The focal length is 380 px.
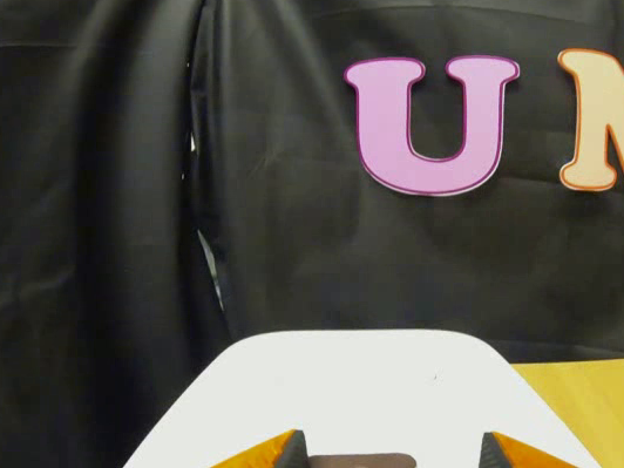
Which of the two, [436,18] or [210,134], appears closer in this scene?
[436,18]

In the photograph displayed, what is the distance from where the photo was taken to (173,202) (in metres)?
0.651

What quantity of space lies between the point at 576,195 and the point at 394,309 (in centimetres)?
40.3

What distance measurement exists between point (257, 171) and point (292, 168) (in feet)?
0.235

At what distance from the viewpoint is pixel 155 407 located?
2.012 ft

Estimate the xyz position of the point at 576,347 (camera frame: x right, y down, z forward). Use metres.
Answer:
(0.507, 0.244, 0.562)

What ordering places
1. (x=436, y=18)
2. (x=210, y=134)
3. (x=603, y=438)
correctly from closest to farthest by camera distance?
(x=603, y=438) → (x=436, y=18) → (x=210, y=134)

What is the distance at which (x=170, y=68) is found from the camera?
610mm

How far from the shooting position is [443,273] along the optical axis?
619 millimetres

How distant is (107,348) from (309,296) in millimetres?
388

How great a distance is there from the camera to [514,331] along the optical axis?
0.610 meters

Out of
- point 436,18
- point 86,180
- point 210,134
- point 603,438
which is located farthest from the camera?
point 210,134

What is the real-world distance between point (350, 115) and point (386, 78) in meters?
0.101

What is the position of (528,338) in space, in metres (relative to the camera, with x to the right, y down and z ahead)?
(0.409, 0.223, 0.602)

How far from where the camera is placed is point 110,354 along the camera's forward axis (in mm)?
535

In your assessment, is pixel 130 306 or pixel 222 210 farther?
pixel 222 210

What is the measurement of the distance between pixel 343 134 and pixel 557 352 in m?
0.630

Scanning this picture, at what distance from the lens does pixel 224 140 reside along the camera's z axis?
0.690 m

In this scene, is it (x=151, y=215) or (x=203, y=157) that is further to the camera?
(x=203, y=157)

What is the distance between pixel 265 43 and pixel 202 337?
682 millimetres

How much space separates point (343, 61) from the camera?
0.647m

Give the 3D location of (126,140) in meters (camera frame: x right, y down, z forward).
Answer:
(-0.322, -0.186, 0.567)

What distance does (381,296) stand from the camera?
0.658 metres
